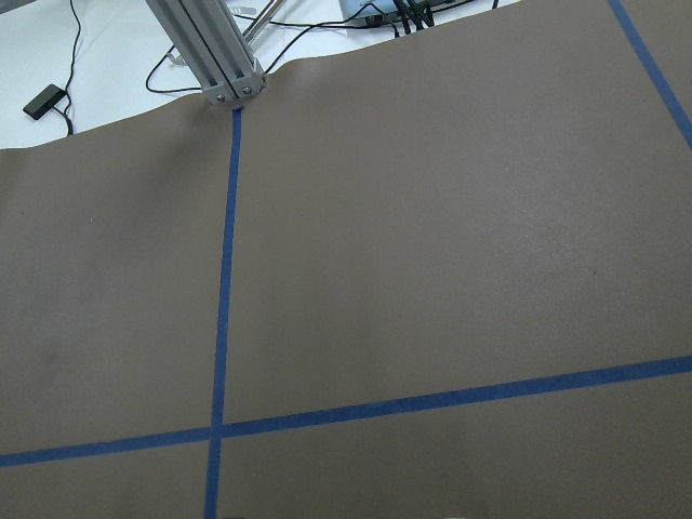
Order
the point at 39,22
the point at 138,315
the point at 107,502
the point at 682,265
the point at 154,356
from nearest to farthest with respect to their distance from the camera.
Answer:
the point at 682,265, the point at 107,502, the point at 154,356, the point at 138,315, the point at 39,22

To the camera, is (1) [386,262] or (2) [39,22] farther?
(2) [39,22]

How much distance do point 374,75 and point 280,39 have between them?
1.121ft

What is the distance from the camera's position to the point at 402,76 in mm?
519

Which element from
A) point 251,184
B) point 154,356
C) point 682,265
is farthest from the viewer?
point 251,184

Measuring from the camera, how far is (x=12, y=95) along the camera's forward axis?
0.97m

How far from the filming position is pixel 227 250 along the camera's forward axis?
47.1cm

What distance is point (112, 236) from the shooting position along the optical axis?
528mm

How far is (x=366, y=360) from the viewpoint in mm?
376

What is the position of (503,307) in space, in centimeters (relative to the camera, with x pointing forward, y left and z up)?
(36.6, -11.5, -3.7)

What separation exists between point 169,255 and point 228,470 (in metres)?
0.22

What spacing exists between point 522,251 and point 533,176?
7.2 centimetres

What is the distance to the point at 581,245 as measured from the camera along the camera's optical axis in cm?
37.2

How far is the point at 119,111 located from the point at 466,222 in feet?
2.22

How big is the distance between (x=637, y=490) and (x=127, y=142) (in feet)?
1.98

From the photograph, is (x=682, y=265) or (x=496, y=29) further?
(x=496, y=29)

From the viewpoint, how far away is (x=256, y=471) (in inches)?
14.09

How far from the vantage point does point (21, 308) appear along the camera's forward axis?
514 millimetres

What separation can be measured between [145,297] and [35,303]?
0.447 ft

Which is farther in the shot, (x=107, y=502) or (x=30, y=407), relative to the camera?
(x=30, y=407)

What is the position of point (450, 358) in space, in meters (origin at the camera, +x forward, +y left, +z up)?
(0.359, -0.075, -0.072)

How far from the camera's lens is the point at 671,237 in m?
0.35

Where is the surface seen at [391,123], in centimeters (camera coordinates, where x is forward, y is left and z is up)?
(49.1, -4.5, 13.2)
